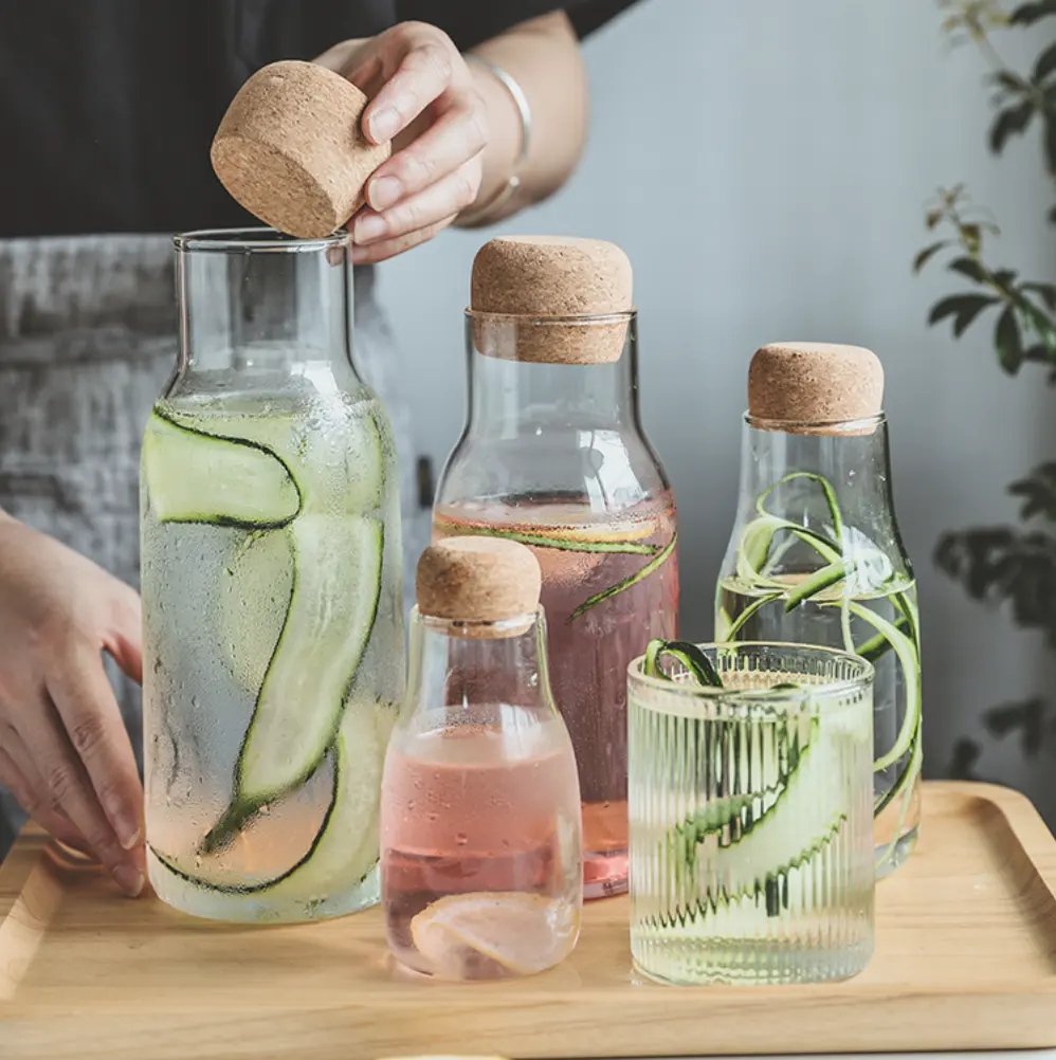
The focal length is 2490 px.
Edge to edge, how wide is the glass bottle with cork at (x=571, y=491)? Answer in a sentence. My estimate is 0.082 m.
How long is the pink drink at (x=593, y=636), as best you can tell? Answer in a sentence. I'd put the pink drink at (x=593, y=636) at 0.137 m.
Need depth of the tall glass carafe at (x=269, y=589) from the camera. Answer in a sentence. The camera is 0.840 m from the tall glass carafe at (x=269, y=589).
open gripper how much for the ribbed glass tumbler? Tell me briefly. Just about 0.077 m.
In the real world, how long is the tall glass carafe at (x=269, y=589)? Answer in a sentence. It's about 0.236 m long.
